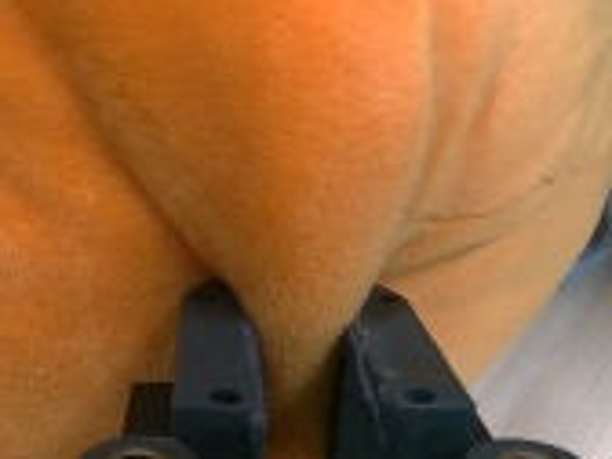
Tell me the distance from the camera to pixel (479, 122).
Options: 10.3 centimetres | 6.8 centimetres | 15.8 centimetres | 4.4 centimetres
10.3 centimetres
Guess how far pixel (318, 183) is from the lens.
Options: 22.3 centimetres | 13.7 centimetres | 36.5 centimetres | 8.4 centimetres
8.4 centimetres
distance from pixel (479, 122) to pixel (253, 132)?
Options: 5.8 centimetres | 3.3 centimetres
3.3 centimetres
Pixel (9, 20) vs pixel (508, 227): is the first one nearer the camera?
Options: No | Yes
Yes
